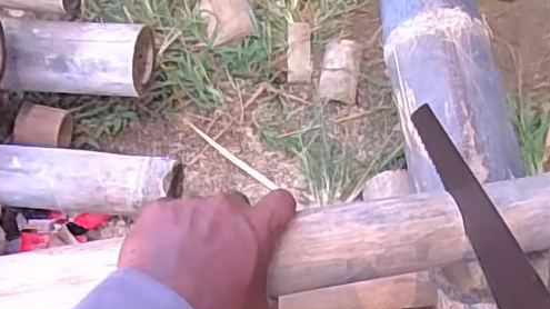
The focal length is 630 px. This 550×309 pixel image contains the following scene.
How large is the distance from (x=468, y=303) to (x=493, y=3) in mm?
536

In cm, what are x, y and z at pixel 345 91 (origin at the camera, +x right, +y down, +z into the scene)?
(8.8, -7.9, 79.0)

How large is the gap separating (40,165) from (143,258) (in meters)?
0.296

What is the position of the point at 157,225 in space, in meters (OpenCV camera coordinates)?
(-0.072, 0.043, 0.385)

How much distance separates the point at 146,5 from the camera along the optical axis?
887 mm

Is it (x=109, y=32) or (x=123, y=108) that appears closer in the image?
(x=109, y=32)

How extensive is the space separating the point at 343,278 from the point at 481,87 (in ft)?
0.765

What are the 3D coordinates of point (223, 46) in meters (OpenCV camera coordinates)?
(-0.068, -0.144, 0.841)

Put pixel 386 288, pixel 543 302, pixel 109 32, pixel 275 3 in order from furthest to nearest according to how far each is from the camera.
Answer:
1. pixel 275 3
2. pixel 109 32
3. pixel 386 288
4. pixel 543 302

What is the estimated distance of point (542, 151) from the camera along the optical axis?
0.710 m

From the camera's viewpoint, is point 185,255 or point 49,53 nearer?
point 185,255

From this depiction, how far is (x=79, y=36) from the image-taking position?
2.181 ft

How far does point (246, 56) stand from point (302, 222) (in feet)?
1.471

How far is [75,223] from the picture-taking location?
68.9 centimetres

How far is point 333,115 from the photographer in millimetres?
787

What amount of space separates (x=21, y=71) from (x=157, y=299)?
44.6 centimetres

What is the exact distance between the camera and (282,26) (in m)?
0.861

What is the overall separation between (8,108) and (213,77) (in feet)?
0.862

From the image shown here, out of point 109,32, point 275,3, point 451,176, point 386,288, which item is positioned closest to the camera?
point 451,176

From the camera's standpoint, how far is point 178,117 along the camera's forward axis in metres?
0.802

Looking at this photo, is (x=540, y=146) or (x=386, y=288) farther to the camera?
(x=540, y=146)

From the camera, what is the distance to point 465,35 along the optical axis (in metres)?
0.582

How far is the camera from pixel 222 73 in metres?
0.824
